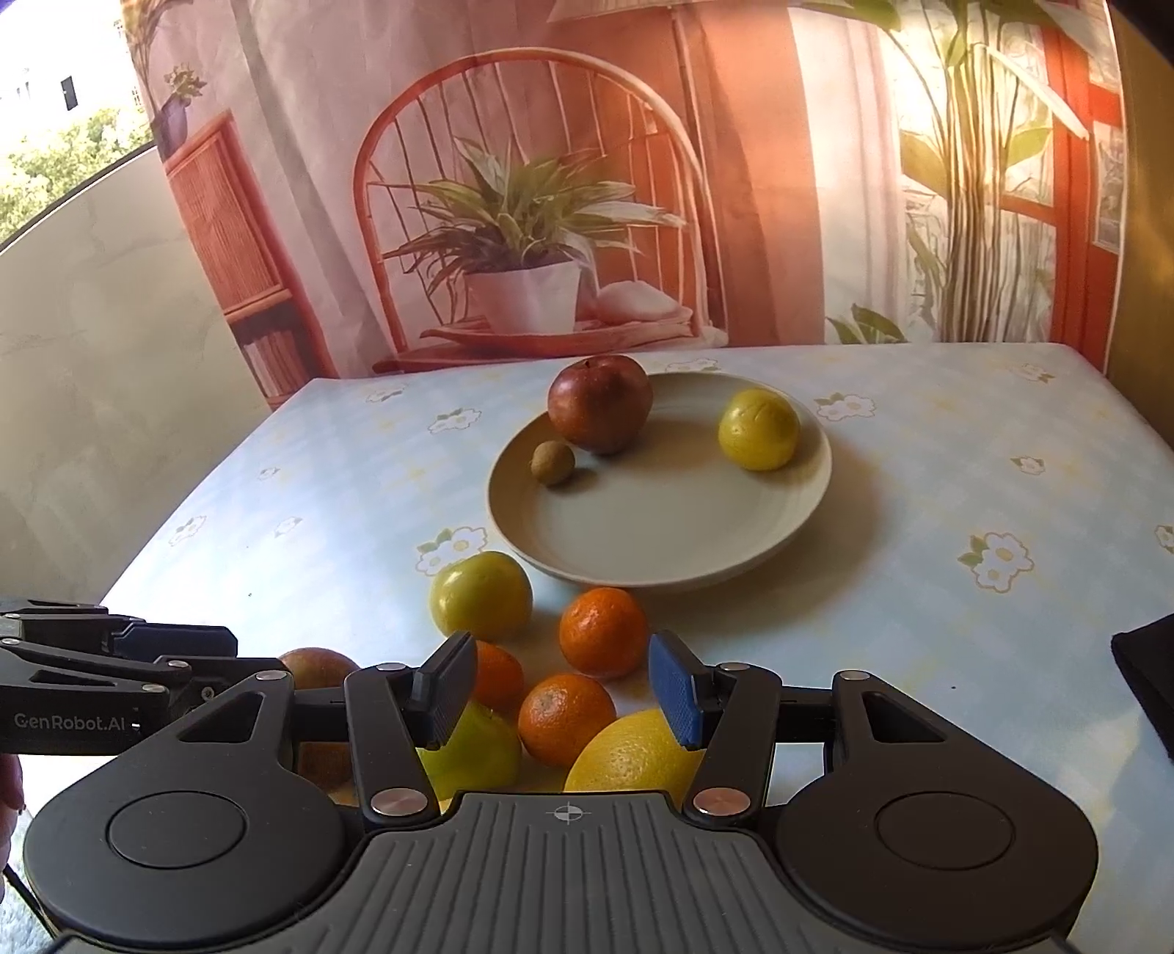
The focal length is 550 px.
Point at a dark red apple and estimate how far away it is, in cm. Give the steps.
Pixel: (600, 413)
Edges: (577, 447), (621, 355)
Size in pixels = √((621 - 577)² + (447 - 355)²) = 102 px
True size ≈ 6.5 cm
Depth = focal length · true size / size in pixels = 550 · 6.5 / 102 = 35.0 cm
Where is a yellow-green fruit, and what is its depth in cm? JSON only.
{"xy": [760, 430], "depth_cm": 28.5}
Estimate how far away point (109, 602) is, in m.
0.389
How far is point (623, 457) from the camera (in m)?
0.351
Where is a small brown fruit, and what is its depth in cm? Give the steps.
Pixel: (552, 463)
Edges: (552, 439), (552, 488)
Size in pixels = 488 - 439 = 49 px
True size ≈ 3.0 cm
Depth = focal length · true size / size in pixels = 550 · 3.0 / 49 = 33.7 cm
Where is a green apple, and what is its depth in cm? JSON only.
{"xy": [478, 749], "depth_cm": 18.0}
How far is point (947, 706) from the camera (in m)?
0.176
